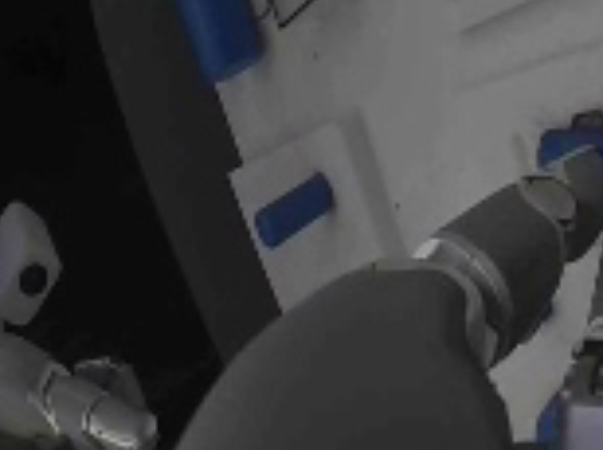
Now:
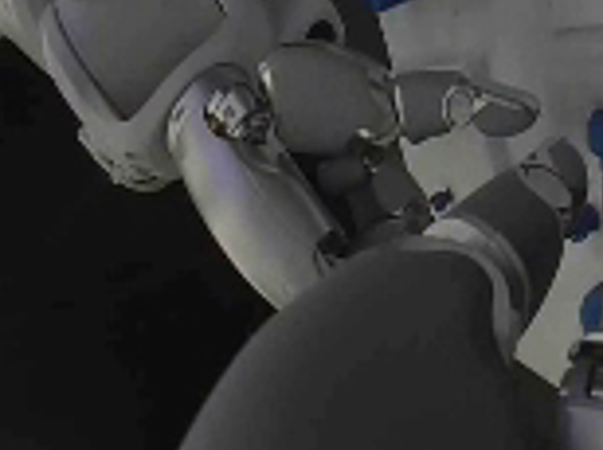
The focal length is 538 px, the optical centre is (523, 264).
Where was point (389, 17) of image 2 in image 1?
[229, 88]
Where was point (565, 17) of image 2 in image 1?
[481, 1]
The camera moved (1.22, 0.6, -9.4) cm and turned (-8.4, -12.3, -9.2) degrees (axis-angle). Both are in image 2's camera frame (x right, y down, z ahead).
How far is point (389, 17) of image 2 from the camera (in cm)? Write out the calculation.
Match in image 1: (229, 88)
Lens distortion: too large to triangulate
Estimated depth ~ 40.2 cm
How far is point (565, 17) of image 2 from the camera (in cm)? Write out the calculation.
Match in image 1: (481, 1)
Lens distortion: too large to triangulate
Estimated depth ~ 23.9 cm
